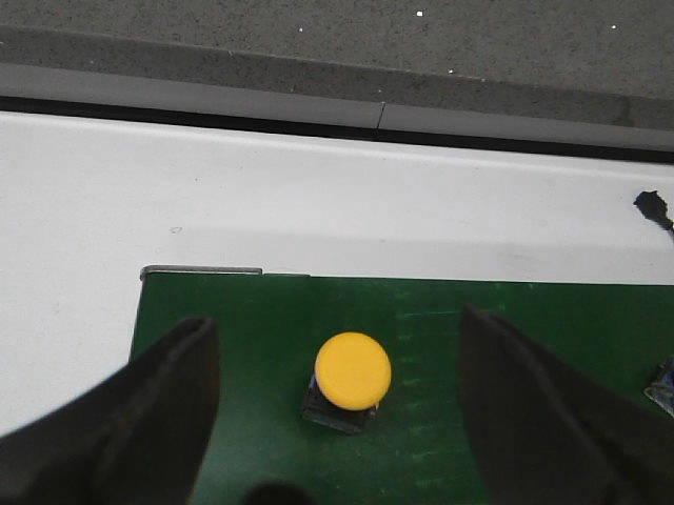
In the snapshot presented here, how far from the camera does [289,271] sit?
1.427 feet

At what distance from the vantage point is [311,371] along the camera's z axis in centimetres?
32.5

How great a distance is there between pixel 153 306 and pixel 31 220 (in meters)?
0.171

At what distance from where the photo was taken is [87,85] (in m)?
0.465

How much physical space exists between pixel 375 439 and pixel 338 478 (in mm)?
31

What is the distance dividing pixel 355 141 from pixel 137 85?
0.209 metres

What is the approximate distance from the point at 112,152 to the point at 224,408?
0.914 feet

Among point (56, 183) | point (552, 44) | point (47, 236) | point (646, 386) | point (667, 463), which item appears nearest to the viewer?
point (667, 463)

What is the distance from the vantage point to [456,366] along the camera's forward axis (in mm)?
340

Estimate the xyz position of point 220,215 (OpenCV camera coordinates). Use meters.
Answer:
(-0.103, -0.012, 0.454)

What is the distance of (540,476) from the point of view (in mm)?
81

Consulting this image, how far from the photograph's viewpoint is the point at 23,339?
0.373m

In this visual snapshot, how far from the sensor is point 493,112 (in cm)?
48.7

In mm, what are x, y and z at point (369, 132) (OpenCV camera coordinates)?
(32, -100, 531)

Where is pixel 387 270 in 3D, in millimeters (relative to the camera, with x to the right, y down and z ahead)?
(43, 36, 449)

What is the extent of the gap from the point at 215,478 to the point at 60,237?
24.3cm

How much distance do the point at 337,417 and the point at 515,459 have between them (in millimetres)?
218

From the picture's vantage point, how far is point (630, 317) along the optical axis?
378 millimetres

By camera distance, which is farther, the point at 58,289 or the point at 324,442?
the point at 58,289

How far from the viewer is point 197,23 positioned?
436 millimetres

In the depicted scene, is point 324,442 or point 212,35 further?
point 212,35

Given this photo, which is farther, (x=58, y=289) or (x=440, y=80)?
(x=440, y=80)

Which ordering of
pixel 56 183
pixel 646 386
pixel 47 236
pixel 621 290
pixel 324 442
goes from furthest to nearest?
pixel 56 183
pixel 47 236
pixel 621 290
pixel 646 386
pixel 324 442
